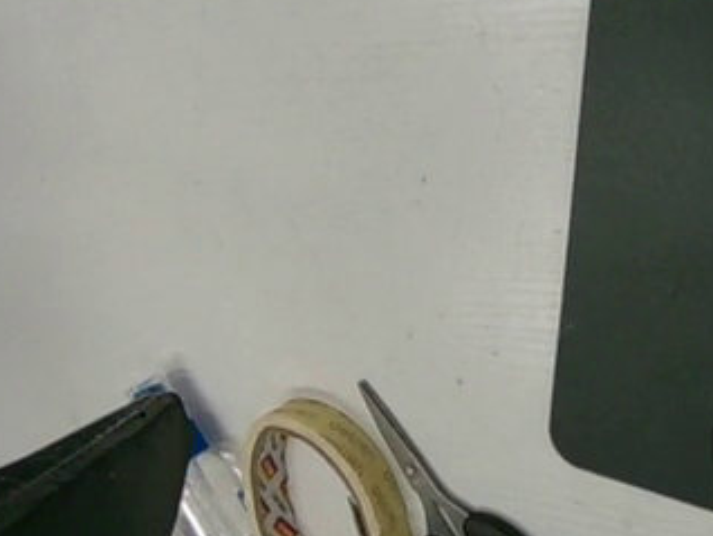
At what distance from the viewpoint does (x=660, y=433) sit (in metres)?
0.277

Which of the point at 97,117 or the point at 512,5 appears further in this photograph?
the point at 97,117

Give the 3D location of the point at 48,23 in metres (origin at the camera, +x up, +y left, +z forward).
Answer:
(0.106, 0.133, 0.398)

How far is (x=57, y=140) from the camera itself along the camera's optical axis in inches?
16.40

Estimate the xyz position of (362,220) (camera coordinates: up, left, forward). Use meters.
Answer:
(0.017, -0.003, 0.327)

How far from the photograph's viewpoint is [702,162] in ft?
0.810

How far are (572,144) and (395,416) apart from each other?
13.1cm

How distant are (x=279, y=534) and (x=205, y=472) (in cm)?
4.3

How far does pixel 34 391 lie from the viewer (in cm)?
48.7

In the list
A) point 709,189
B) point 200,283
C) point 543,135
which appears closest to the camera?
point 709,189

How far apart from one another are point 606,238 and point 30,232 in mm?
296

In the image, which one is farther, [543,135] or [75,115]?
[75,115]

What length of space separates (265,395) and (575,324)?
15.2cm

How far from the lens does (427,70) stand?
11.54 inches

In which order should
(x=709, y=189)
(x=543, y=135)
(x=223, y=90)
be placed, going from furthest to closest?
(x=223, y=90) > (x=543, y=135) > (x=709, y=189)

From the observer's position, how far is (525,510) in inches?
12.55

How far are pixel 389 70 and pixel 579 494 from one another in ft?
0.528

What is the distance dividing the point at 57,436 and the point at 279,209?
0.220 meters

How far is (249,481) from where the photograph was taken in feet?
1.240

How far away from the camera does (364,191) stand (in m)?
0.322

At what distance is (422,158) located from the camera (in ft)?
0.997

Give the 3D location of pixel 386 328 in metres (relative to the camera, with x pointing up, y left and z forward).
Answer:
(-0.023, -0.012, 0.334)
